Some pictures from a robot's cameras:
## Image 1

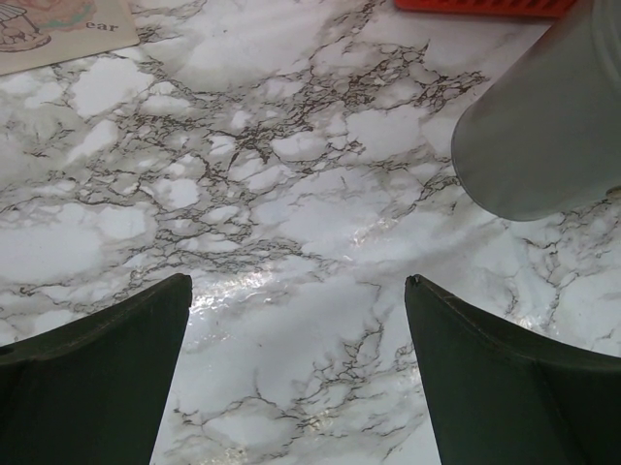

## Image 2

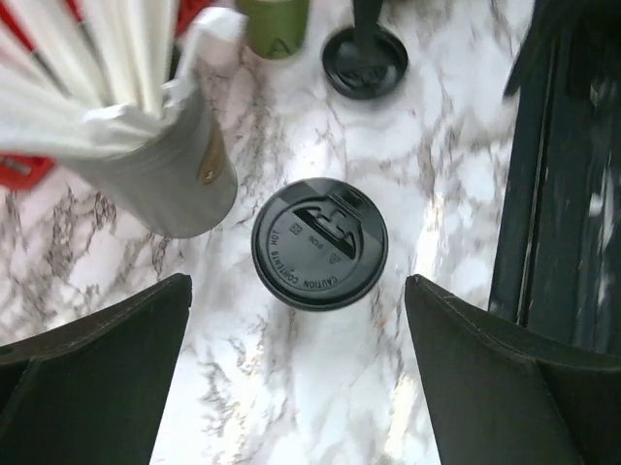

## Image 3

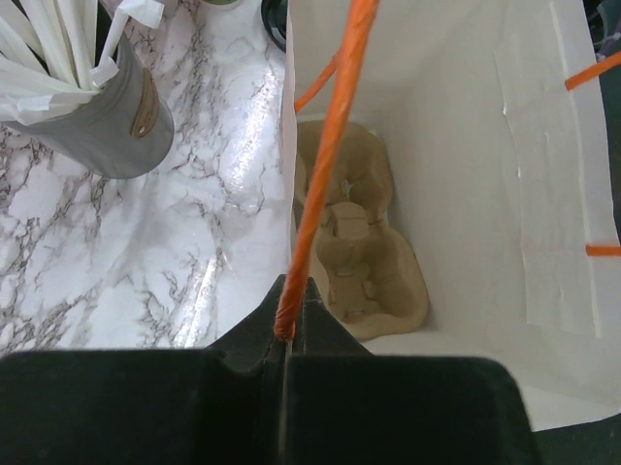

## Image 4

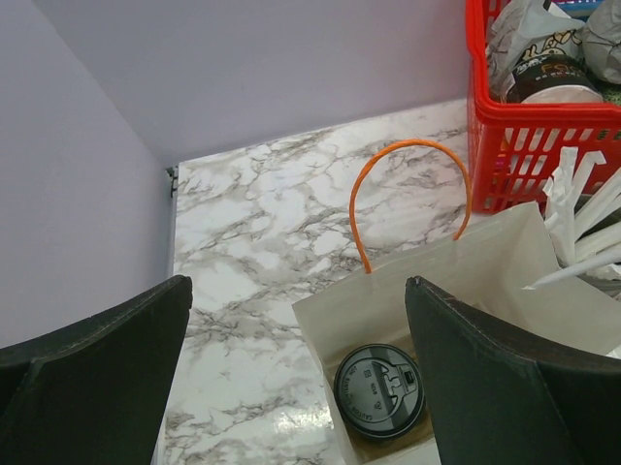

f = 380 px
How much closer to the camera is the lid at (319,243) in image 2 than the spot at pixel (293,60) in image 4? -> 38.2 cm
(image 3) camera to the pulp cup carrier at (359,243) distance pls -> 34.9 cm
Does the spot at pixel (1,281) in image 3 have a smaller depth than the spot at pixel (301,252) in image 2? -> no
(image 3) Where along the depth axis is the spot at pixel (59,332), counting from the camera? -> 37.0 cm
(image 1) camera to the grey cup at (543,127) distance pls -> 20.0 cm
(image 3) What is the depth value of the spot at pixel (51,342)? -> 36.9 cm
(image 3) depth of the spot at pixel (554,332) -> 21.2 cm
